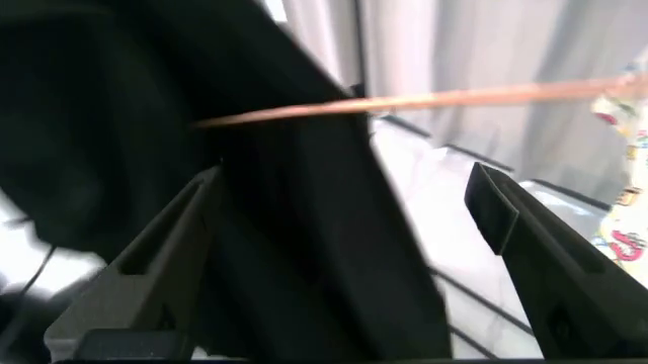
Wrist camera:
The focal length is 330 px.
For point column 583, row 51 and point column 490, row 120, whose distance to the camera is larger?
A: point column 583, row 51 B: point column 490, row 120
B: point column 490, row 120
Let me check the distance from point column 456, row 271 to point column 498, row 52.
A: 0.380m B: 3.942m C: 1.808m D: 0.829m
D: 0.829m
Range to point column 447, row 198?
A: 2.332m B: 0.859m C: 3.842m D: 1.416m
D: 1.416m
